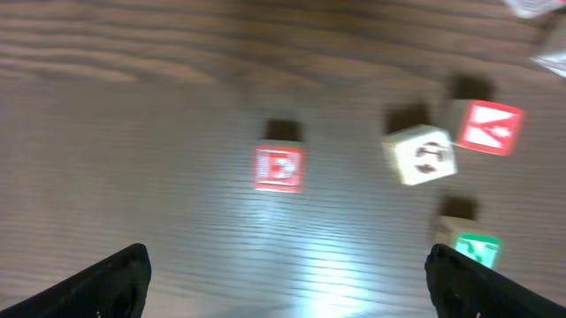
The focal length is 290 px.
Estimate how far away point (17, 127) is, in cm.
22.6
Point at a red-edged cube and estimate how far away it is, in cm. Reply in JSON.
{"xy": [279, 155], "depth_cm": 18.7}
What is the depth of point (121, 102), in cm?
21.7
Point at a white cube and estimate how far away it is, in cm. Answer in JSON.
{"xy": [551, 57], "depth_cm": 18.3}
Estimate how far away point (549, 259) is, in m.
0.22
